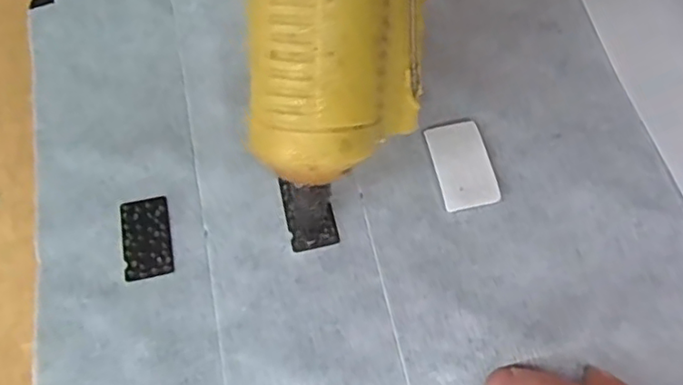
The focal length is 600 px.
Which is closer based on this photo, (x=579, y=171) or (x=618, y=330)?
(x=618, y=330)

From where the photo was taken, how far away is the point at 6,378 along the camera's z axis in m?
0.188

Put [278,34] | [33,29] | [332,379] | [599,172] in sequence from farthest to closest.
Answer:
[33,29] > [599,172] > [332,379] > [278,34]

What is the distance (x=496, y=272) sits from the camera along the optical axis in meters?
0.194

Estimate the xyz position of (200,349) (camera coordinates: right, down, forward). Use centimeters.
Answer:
(-4.4, 4.9, 19.0)

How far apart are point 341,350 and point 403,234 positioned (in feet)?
0.141

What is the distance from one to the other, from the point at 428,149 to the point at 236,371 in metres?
0.098

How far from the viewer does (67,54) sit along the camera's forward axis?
0.241 m

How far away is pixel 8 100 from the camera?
9.29 inches

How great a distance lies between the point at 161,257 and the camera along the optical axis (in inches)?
7.95

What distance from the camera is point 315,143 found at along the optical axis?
0.554ft

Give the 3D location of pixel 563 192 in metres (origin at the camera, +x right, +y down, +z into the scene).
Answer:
(0.075, 0.000, 0.204)

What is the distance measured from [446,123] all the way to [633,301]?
8.5cm

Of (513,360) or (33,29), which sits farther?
(33,29)

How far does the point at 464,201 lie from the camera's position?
0.662 feet

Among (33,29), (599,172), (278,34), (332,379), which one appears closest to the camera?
(278,34)

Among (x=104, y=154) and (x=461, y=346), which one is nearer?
(x=461, y=346)

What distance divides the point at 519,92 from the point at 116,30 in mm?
161

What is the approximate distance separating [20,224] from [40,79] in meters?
0.060

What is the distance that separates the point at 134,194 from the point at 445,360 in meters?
0.120

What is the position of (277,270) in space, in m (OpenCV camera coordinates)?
(-0.021, 0.026, 0.199)

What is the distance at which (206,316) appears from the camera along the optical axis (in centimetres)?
19.4

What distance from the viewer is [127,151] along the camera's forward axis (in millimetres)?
221
